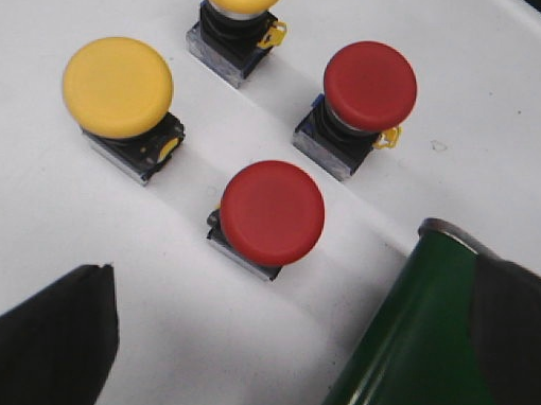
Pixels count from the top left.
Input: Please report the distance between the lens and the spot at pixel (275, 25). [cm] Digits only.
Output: 24.5
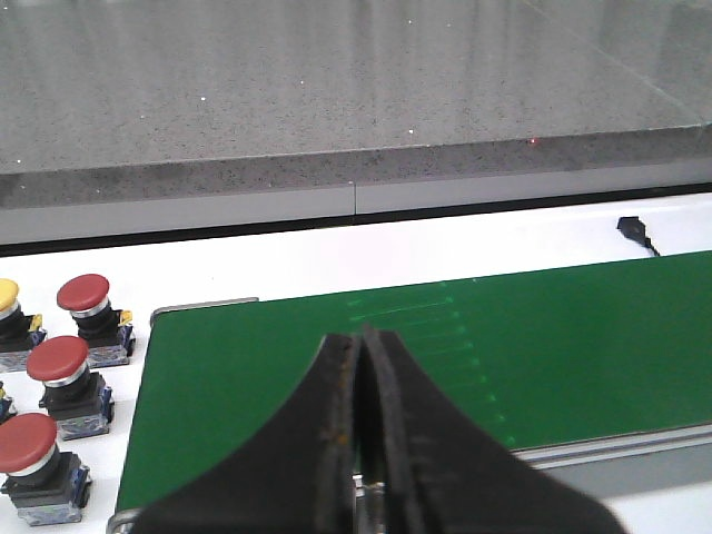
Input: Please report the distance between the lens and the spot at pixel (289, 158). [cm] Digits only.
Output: 54.5
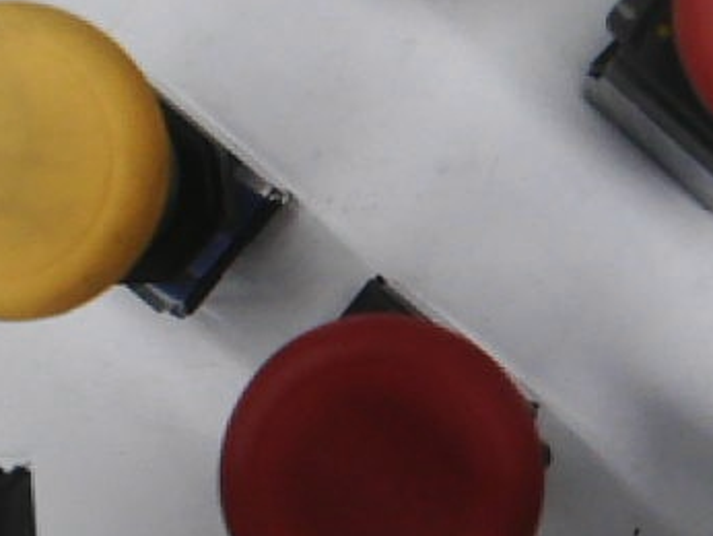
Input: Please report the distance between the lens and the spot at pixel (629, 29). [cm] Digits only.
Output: 14.8
